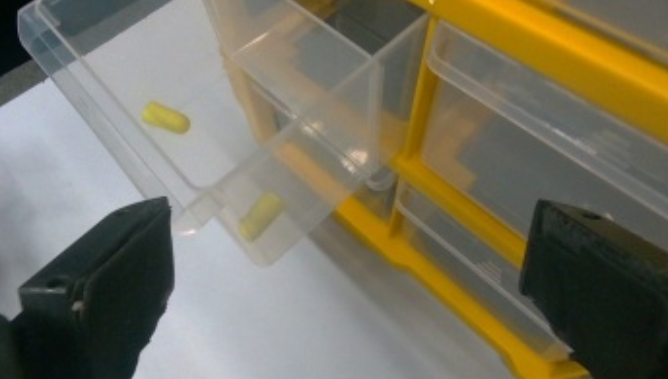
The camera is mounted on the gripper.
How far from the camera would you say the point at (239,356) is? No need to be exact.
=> 0.28 m.
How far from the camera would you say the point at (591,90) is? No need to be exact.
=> 0.11 m.
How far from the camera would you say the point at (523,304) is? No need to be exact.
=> 0.19 m.
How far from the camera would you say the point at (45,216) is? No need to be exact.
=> 0.33 m.
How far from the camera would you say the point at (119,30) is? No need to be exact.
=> 0.18 m.
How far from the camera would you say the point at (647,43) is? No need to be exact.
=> 0.10 m.
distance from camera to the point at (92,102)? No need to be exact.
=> 0.13 m.
